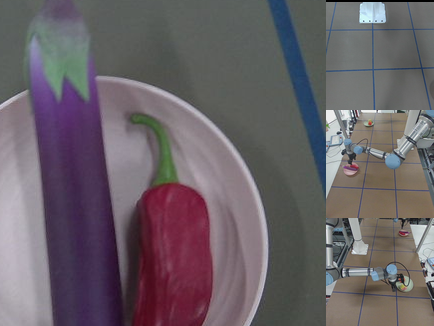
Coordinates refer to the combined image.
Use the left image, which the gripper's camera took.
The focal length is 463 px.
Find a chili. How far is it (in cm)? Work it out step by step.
Location: (173, 305)
Endpoints: (139, 264), (211, 265)
Apparent size = sqrt((211 - 139)^2 + (265 - 264)^2) = 72 px
Physical size ≈ 4.2 cm
Distance = focal length * physical size / apparent size = 463 * 4.2 / 72 = 27.0 cm
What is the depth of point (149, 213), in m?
0.275
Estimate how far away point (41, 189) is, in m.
0.296
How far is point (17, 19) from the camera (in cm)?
30.1
